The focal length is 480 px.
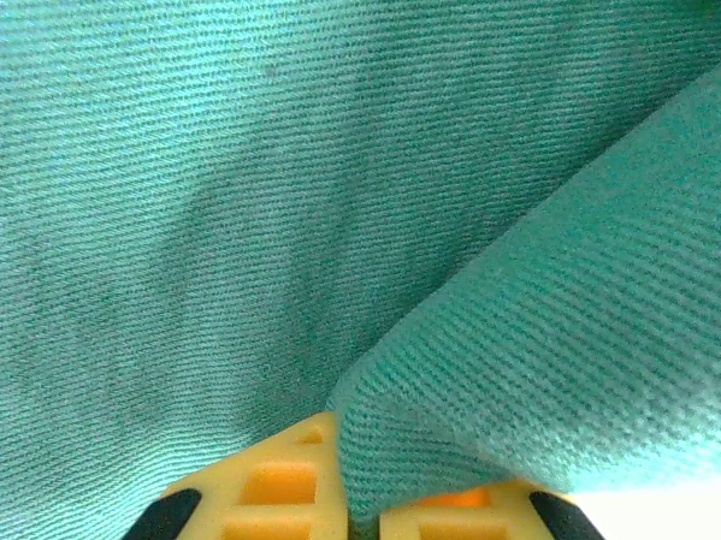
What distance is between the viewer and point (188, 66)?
7.2cm

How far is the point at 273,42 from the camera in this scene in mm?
74

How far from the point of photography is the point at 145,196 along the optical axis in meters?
0.08

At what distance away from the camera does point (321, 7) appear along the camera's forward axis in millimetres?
74

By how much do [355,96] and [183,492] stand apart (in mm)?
66

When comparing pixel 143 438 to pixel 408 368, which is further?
pixel 143 438

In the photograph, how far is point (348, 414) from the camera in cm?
6.7

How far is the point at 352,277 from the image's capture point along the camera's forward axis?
0.309 feet

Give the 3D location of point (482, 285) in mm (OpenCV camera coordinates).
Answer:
(17, 2, 66)

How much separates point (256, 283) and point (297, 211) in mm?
16

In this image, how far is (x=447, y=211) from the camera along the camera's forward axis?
9.3 cm

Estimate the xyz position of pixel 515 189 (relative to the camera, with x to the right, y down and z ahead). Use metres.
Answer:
(0.031, -0.016, 0.095)

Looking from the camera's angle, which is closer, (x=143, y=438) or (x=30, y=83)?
(x=30, y=83)

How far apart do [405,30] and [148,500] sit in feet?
0.35

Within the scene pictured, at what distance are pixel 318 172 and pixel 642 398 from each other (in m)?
0.06

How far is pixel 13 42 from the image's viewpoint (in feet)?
0.22

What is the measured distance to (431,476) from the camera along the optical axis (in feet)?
0.20

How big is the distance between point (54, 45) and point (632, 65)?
3.94 inches

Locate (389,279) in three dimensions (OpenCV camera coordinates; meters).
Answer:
(0.006, 0.002, 0.095)
